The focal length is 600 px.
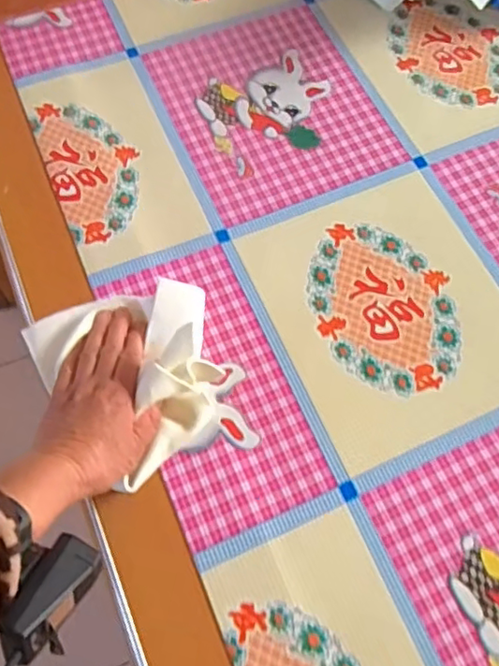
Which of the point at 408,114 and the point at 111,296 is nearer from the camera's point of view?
the point at 111,296

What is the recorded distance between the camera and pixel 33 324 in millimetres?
545

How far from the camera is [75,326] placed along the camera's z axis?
539 mm

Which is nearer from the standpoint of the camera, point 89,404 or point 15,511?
point 15,511

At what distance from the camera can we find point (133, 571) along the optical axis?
0.48 m

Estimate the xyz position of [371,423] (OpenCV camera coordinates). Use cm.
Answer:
(10.9, 8.0, 54.1)

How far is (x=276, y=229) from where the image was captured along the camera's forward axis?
602 millimetres

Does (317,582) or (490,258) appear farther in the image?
(490,258)

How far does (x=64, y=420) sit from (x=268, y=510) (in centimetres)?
18.2

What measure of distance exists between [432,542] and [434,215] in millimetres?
319

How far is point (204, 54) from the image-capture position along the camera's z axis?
691 mm

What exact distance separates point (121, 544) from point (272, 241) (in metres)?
0.31

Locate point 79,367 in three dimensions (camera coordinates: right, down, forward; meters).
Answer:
(-0.146, 0.029, 0.510)

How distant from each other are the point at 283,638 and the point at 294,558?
0.06m

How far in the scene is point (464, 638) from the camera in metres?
0.47

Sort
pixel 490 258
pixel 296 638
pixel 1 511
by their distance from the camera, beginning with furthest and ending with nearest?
1. pixel 490 258
2. pixel 296 638
3. pixel 1 511

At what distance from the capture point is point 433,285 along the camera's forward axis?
1.936 feet

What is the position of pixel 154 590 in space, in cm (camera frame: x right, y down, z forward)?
(-7.5, 20.1, 47.5)

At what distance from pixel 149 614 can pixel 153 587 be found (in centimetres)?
1.8

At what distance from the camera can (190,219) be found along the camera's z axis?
60.0 cm

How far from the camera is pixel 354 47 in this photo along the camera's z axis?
27.82 inches

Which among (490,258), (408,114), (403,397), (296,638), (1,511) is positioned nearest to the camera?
(1,511)

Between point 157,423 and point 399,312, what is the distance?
25.1cm
